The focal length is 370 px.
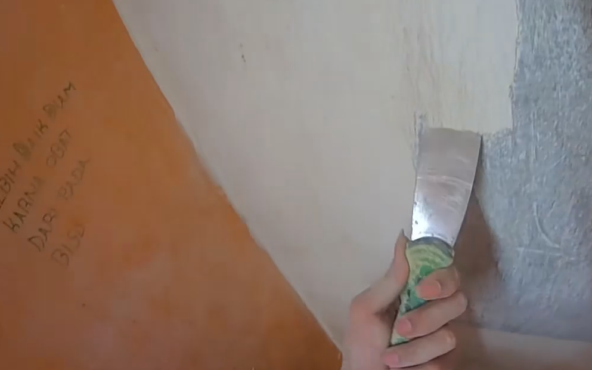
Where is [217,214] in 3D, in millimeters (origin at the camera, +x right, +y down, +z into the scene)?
(-93, 34, 427)

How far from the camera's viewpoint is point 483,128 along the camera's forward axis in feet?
0.72

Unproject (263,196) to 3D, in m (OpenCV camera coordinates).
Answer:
(-0.035, 0.012, 0.396)

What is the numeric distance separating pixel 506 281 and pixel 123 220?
0.39 meters

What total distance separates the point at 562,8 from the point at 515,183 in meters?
0.14

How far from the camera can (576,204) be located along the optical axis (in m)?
0.22

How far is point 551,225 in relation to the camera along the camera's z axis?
248 millimetres

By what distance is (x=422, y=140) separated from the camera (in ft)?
0.80

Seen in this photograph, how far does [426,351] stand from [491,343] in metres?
0.36

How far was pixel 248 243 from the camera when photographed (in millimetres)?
476

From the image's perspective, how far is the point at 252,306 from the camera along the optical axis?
0.49 m

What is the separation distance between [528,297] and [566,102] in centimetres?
26.4

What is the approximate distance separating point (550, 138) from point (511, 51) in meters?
0.07

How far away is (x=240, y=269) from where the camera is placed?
1.524 feet

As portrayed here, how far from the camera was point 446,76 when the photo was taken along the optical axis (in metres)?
0.20

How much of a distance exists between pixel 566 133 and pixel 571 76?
0.04 meters

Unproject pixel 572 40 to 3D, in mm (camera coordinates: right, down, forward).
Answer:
(144, -80, 143)

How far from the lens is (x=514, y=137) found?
210 mm
